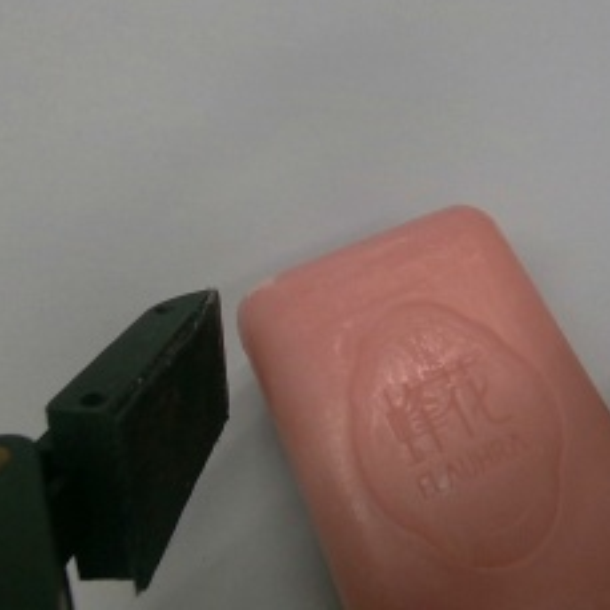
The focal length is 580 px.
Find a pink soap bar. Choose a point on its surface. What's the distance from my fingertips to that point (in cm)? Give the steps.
Where the fingertips would meet: pixel (422, 329), depth ≈ 11.4 cm
Pink soap bar: pixel (480, 494), depth ≈ 8.7 cm
Forward = object depth - fingertip depth = 8.7 - 11.4 = -2.7 cm
Right of the fingertips ≈ 0.7 cm
Down from the fingertips ≈ 2.3 cm
Straight-line distance = √(forward² + right² + down²) = √((-2.7)² + 0.7² + 2.3²) = 3.6 cm
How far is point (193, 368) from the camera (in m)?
0.084
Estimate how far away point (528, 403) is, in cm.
9.2
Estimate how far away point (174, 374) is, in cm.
7.7
